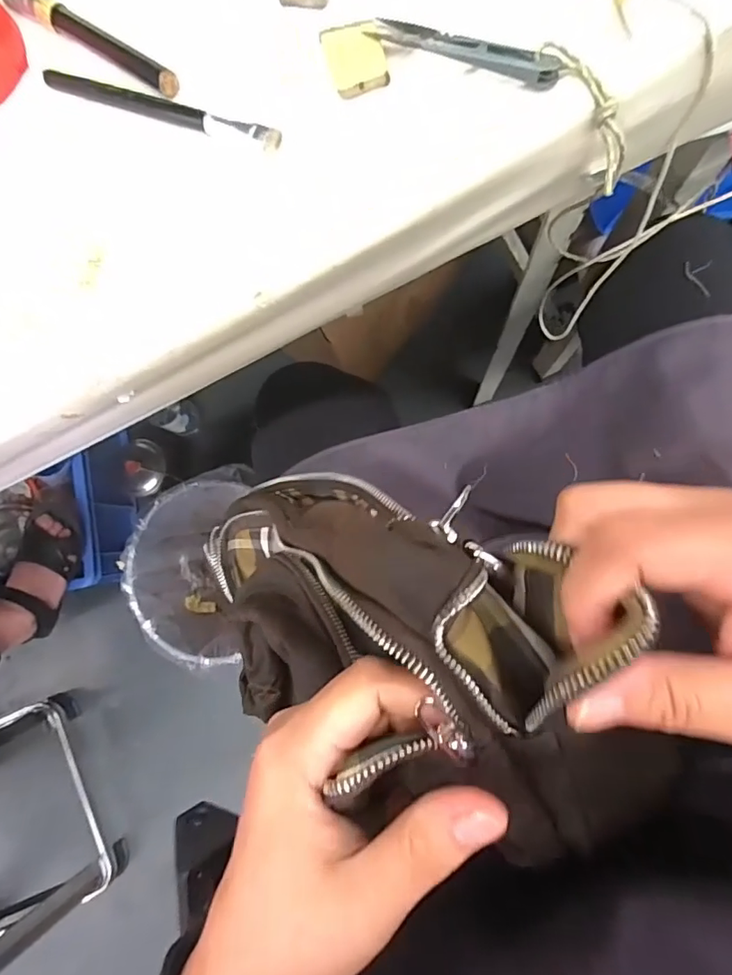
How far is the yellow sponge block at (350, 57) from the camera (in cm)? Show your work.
Edges: (343, 26), (367, 93)
True size ~ 3.8 cm
Apparent size = sqrt((367 - 343)**2 + (93 - 26)**2) = 71 px
Focal length ~ 520 px
Depth = focal length * true size / apparent size = 520 * 3.8 / 71 = 27.8 cm
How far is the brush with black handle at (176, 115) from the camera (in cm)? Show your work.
Edges: (42, 75), (282, 142)
True size ~ 14.1 cm
Apparent size = sqrt((282 - 42)**2 + (142 - 75)**2) = 249 px
Depth = focal length * true size / apparent size = 520 * 14.1 / 249 = 29.4 cm
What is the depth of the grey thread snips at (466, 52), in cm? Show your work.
Edges: (372, 21), (560, 78)
True size ~ 10.0 cm
Apparent size = sqrt((560 - 372)**2 + (78 - 21)**2) = 196 px
Depth = focal length * true size / apparent size = 520 * 10.0 / 196 = 26.5 cm
